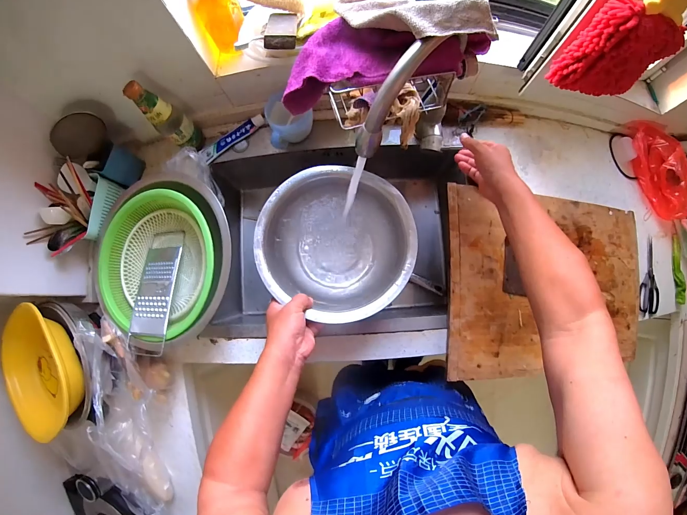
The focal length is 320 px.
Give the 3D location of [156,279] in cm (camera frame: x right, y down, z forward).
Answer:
(-38.1, 3.8, 57.6)

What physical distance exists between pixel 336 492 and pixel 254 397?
0.190m

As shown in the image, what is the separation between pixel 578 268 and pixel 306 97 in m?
0.387

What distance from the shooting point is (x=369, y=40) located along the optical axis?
373 mm

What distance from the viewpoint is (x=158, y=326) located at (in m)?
0.529

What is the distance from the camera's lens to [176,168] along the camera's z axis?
581 mm

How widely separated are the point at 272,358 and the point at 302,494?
0.203 metres

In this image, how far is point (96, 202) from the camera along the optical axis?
539 millimetres

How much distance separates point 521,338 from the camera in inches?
21.90

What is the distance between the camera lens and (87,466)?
0.496 meters

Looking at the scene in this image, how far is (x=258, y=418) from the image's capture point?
1.246 ft

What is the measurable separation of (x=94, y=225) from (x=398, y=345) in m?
0.693

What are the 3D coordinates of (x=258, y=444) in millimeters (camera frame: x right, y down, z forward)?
(-111, 244, 360)

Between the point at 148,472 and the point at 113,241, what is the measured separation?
1.766 ft

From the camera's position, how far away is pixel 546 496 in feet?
0.548

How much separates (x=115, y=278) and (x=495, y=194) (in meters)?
0.743

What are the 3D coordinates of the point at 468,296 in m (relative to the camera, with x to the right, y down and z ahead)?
(0.236, 0.069, 0.573)

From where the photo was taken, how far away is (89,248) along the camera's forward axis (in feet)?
1.911
